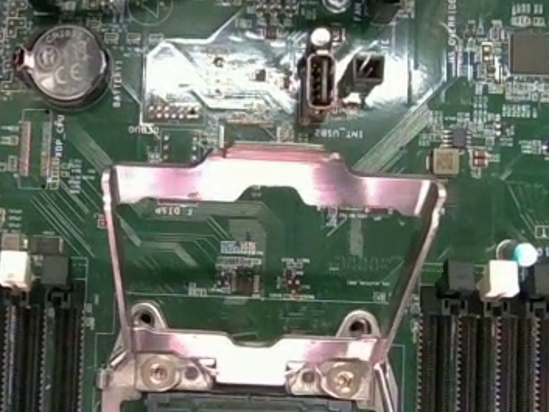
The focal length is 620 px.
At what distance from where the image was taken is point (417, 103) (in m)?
0.169

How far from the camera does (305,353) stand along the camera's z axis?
153 mm

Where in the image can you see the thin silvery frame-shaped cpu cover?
[271, 184]

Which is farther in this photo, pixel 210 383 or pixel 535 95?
pixel 535 95

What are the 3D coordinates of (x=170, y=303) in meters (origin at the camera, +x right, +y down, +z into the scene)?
(-0.027, 0.026, 0.158)

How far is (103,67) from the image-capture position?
0.158 meters

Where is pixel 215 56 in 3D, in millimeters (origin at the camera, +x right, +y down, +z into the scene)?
(-16, -40, 166)

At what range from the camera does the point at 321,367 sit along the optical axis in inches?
6.04

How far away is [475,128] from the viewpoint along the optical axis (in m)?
0.169

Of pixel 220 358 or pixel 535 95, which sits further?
pixel 535 95

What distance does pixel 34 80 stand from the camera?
15.6 cm

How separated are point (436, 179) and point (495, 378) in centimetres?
5.2

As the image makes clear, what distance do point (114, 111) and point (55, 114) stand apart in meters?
0.016

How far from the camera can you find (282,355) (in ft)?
0.496

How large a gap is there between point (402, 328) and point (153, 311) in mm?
64

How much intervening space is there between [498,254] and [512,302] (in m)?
0.016

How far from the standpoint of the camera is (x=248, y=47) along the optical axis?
0.167 m
